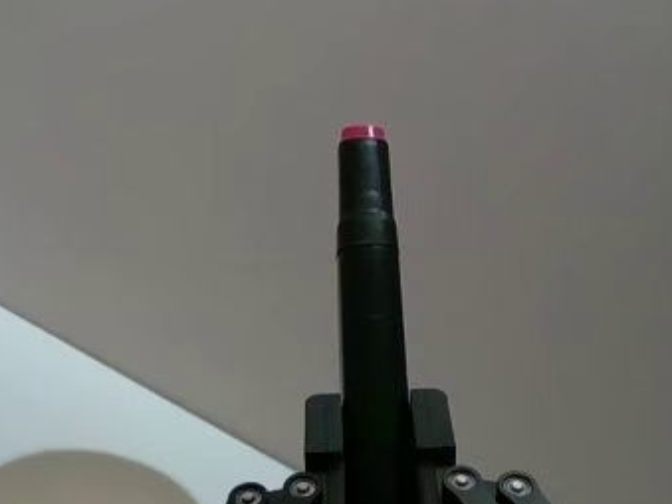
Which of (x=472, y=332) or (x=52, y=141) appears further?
(x=52, y=141)

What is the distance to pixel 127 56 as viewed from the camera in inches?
20.56

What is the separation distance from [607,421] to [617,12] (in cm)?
23.3

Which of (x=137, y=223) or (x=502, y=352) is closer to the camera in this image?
(x=502, y=352)

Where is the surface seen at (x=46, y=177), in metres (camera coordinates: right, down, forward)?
(-0.209, -0.054, 0.566)

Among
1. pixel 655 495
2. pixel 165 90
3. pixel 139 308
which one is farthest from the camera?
pixel 139 308

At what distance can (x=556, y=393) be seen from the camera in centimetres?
46.8

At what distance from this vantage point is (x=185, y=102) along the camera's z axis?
51.7 centimetres

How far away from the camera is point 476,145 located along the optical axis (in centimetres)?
45.3

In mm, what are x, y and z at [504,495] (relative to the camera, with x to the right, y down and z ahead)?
(28, 40, 131)

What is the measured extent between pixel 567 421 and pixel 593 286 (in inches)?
3.33

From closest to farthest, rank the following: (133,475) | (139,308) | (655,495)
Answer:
(133,475), (655,495), (139,308)

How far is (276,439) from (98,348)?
0.150 m

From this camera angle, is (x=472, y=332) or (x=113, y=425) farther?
(x=113, y=425)

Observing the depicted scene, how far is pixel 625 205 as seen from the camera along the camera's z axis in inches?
16.86

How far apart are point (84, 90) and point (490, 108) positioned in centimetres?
28.2

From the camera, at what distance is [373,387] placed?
15.4 cm

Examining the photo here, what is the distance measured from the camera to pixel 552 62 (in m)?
0.426

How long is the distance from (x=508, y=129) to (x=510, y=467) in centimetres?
20.7

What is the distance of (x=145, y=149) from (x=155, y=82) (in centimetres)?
4.7

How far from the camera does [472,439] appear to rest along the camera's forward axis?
495 millimetres

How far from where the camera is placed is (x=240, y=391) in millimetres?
554

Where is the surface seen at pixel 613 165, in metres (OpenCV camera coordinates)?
(0.154, -0.048, 0.426)
